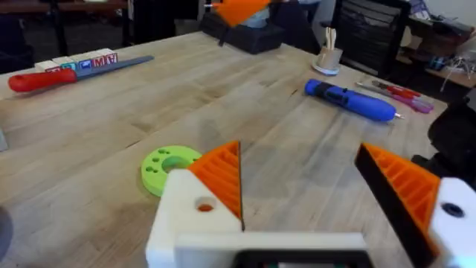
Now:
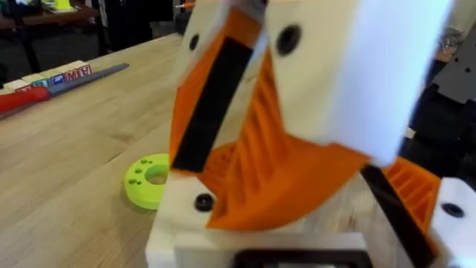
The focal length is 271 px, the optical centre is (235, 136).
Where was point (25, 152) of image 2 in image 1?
[49, 130]
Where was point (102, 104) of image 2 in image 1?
[125, 92]
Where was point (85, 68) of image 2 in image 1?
[112, 56]
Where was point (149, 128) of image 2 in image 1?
[169, 120]
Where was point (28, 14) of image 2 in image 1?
[62, 1]
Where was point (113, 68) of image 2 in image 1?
[138, 59]
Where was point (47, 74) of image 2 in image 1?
[76, 58]
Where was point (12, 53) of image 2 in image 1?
[39, 37]
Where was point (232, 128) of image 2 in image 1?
[249, 129]
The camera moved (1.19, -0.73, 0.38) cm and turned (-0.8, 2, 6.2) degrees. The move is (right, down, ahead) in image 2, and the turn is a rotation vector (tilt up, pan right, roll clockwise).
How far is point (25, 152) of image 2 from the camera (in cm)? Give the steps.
In image 1: (49, 130)
Lens distortion: small
Without the rotation = (49, 130) rotated by (0.8, -2, -6.2) degrees = (35, 147)
Shift in x = 35 - 25 = 10 px
Pixels from centre = 35 - 235 = -200 px
Depth = (focal length * move right - pixels from centre * move ahead) / shift = (271 * 1.19 - (-200) * 0.38) / 10 = (322.49 - (-76)) / 10 = 398.49 / 10 = 39.8 cm
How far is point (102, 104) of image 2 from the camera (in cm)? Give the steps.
In image 1: (125, 92)
Lens distortion: small
Without the rotation = (125, 92) rotated by (0.8, -2, -6.2) degrees = (109, 100)
Shift in x = 109 - 102 = 7 px, too small to triangulate
Depth by eye: about 51.6 cm
